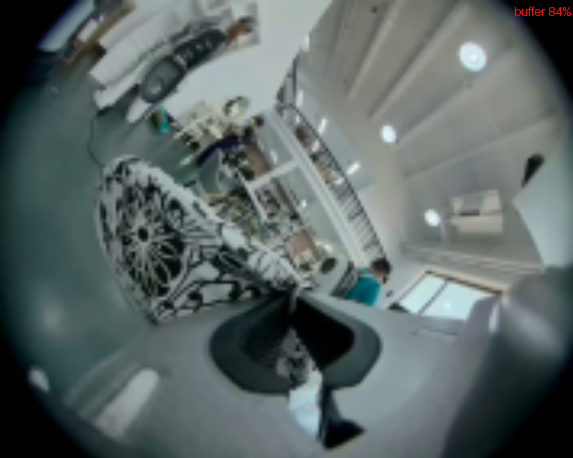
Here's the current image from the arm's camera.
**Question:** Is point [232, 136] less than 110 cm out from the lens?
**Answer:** No.

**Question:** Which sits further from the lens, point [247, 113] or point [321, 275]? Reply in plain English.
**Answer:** In terms of distance to the camera, between point [321, 275] and point [247, 113] the larger belongs to point [247, 113].

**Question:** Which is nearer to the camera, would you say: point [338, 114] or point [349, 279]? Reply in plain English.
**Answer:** In the depth comparison of point [338, 114] and point [349, 279], the closer one is point [349, 279].

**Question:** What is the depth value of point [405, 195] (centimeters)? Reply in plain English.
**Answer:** Point [405, 195] has a depth from the camera of 439 cm.

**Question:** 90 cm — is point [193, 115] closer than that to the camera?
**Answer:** No.

